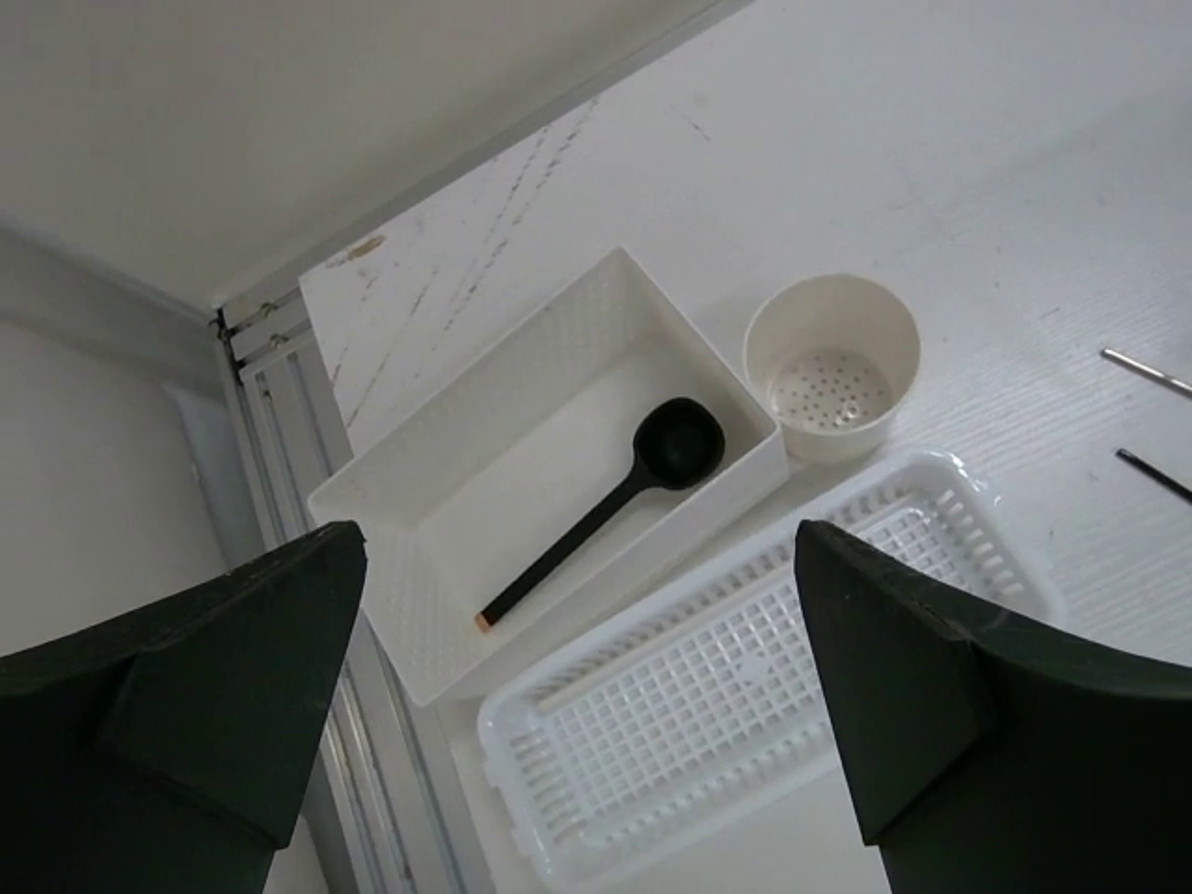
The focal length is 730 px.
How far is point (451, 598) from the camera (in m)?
0.42
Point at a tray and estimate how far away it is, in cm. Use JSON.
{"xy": [680, 716], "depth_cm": 37.7}
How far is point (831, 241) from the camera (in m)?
0.41
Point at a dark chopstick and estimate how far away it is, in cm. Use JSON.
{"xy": [1144, 466], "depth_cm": 34.5}
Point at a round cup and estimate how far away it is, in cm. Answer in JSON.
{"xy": [833, 339], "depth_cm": 38.9}
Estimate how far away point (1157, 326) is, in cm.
35.7
